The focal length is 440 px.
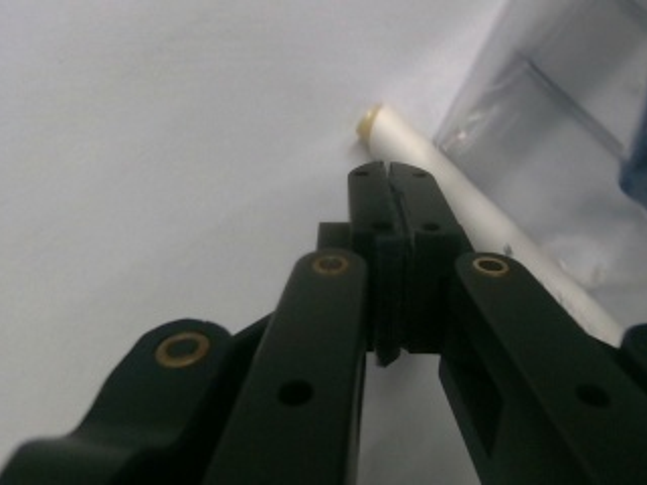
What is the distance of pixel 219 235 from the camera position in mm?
114

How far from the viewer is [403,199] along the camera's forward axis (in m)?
0.090

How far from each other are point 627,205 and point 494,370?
0.284ft

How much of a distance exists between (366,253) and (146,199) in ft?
0.216

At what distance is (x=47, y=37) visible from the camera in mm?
127

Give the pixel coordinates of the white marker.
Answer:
[453, 188]

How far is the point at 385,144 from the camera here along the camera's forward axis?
117 mm

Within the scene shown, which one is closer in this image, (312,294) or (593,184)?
(312,294)

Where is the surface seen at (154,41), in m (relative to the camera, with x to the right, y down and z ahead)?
(-0.047, -0.057, 0.126)

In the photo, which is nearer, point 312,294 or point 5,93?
point 312,294

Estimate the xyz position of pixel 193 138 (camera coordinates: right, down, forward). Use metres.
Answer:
(-0.035, -0.028, 0.120)

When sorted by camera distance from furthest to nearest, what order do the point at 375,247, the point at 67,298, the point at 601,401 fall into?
the point at 67,298, the point at 375,247, the point at 601,401

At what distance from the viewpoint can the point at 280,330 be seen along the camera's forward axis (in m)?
0.061

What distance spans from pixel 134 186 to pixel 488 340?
0.314 ft

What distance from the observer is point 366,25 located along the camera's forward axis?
12.8 cm

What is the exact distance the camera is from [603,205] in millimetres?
115

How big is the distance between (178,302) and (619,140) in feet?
0.420

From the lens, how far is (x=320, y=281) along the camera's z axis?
71mm
